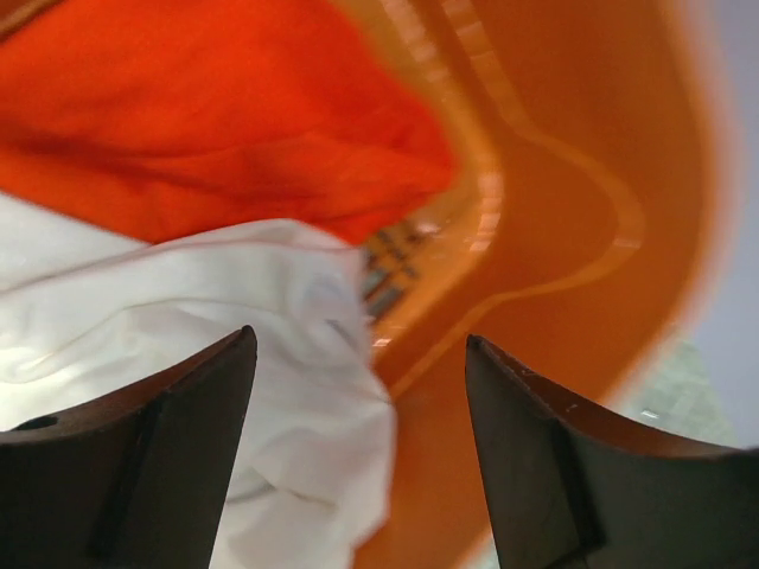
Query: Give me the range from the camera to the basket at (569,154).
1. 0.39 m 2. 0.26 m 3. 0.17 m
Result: 2. 0.26 m
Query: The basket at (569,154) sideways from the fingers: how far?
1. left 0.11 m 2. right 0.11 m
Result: 2. right 0.11 m
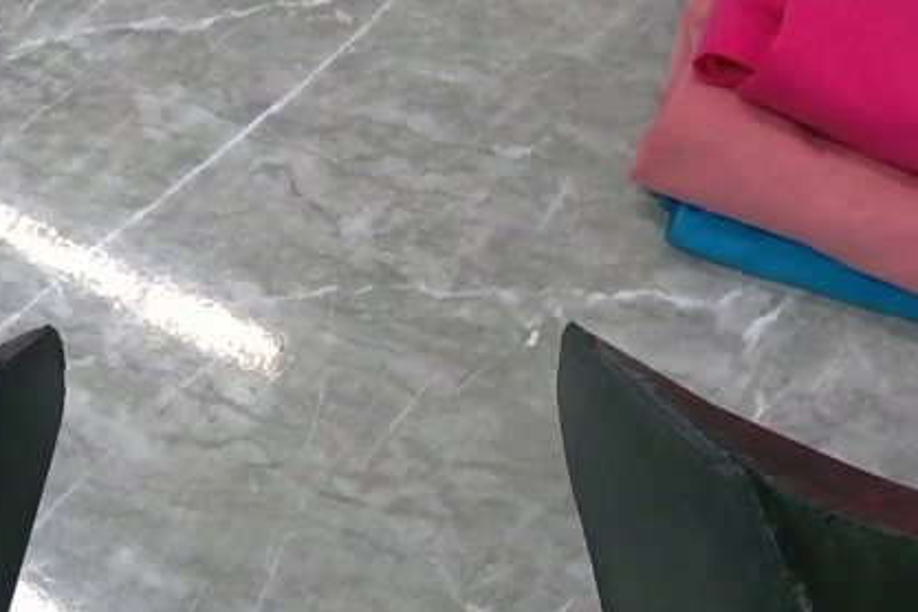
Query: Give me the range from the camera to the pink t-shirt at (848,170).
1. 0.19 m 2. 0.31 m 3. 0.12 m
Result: 2. 0.31 m
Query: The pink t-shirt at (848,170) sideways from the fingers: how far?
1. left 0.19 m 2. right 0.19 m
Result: 2. right 0.19 m
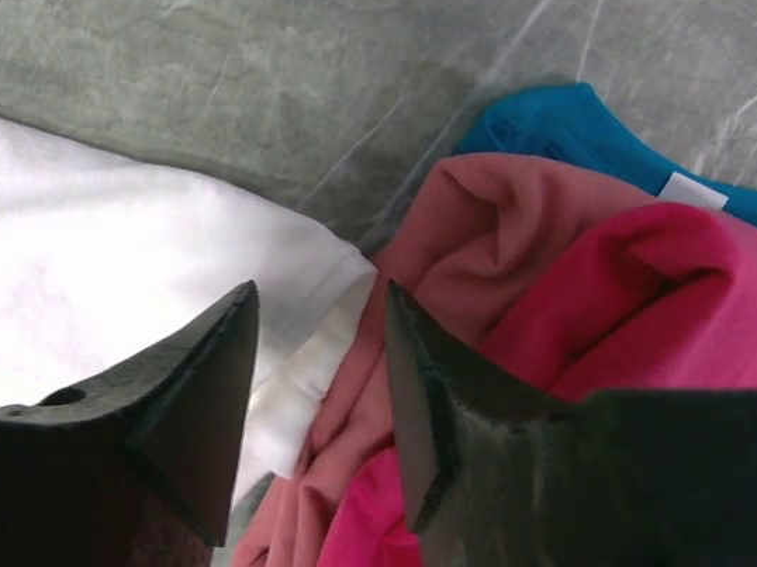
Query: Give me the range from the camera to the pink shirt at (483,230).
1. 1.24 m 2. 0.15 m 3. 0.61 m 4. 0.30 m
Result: 2. 0.15 m
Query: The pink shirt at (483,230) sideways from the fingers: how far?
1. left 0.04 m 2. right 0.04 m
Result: 2. right 0.04 m
